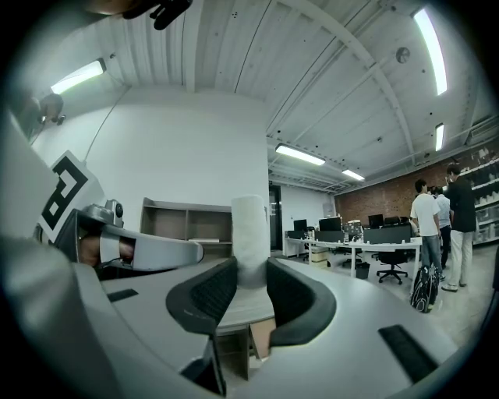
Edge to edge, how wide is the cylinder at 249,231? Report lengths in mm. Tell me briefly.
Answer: The true width of the cylinder at 249,231 is 34 mm.
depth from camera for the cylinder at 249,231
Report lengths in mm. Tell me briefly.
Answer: The scene depth at the cylinder at 249,231 is 102 mm.
